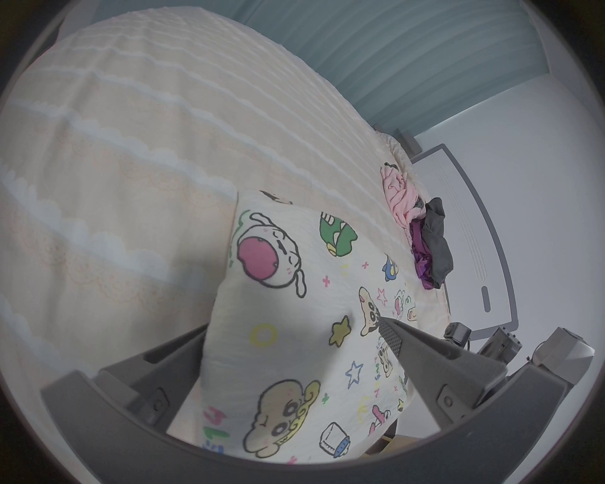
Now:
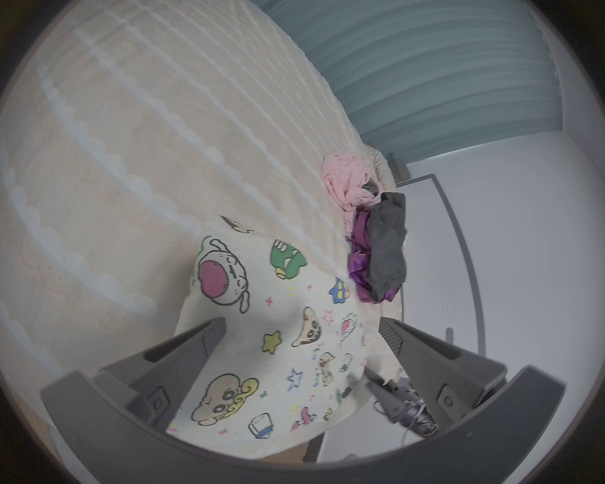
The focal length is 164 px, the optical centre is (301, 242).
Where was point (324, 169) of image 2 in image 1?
[390, 204]
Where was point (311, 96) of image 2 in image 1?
[346, 121]
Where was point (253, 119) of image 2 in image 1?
[361, 199]
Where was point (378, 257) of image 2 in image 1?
[436, 259]
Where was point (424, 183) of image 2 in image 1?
[437, 155]
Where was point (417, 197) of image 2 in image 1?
[433, 170]
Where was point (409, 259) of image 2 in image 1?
hidden
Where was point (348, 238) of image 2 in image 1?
[410, 248]
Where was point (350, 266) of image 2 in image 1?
[418, 269]
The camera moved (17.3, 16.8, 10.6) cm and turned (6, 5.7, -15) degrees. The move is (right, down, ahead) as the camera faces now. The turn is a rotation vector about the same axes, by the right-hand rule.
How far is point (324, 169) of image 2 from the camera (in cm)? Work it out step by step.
Same point in image 1: (390, 204)
Lens distortion: too large to triangulate
Depth ≈ 35.5 cm
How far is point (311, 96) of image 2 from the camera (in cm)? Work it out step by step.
Same point in image 1: (346, 121)
Lens distortion: too large to triangulate
Depth ≈ 44.2 cm
